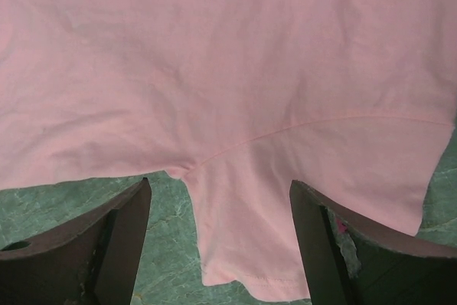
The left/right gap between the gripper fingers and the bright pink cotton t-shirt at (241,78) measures 17 millimeters right.
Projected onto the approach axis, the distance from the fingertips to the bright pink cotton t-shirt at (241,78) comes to 119 millimeters.
